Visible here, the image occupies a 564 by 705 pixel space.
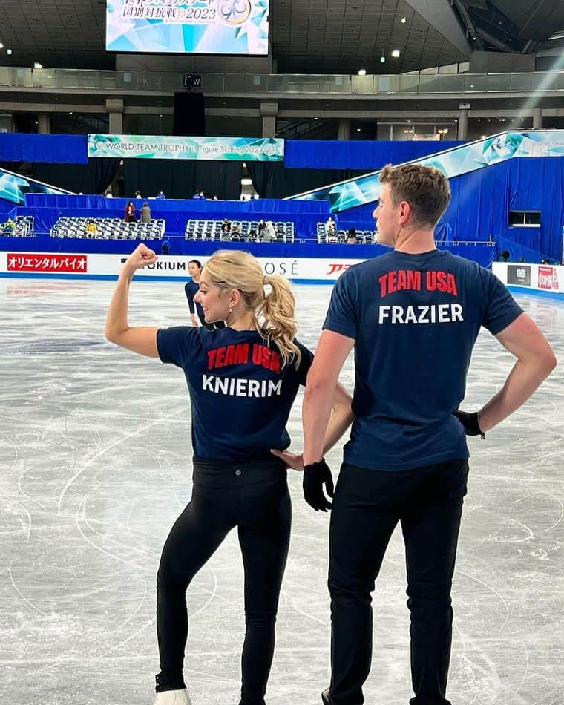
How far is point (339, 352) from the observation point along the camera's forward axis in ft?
9.30

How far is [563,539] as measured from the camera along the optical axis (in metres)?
5.52

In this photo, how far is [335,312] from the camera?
285 centimetres

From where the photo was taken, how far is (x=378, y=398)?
285cm

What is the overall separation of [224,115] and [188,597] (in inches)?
1842

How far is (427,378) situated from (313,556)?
2.61 metres

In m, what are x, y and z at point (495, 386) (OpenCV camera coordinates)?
(2.47, 0.39, 11.03)

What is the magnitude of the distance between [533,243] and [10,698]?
3659cm

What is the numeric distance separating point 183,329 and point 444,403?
0.86 m

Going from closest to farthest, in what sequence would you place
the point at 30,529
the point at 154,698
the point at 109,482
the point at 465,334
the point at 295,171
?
the point at 465,334
the point at 154,698
the point at 30,529
the point at 109,482
the point at 295,171

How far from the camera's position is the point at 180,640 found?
3.15m

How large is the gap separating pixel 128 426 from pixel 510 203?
31.4 meters

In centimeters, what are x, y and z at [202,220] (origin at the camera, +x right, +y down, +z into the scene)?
(-305, -503, 3632)

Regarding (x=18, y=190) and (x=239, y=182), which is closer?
(x=18, y=190)

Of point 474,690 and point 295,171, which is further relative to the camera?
point 295,171

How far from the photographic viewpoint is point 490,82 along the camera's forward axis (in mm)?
43723

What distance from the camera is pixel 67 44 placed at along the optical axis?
2078 inches

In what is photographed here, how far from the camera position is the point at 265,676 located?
3063 millimetres

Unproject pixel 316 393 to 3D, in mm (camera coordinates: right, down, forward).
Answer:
(103, 123, 2829)

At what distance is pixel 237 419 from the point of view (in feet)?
9.77

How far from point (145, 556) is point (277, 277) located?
2505mm

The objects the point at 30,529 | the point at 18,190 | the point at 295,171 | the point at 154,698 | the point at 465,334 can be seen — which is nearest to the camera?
the point at 465,334

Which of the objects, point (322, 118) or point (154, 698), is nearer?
point (154, 698)
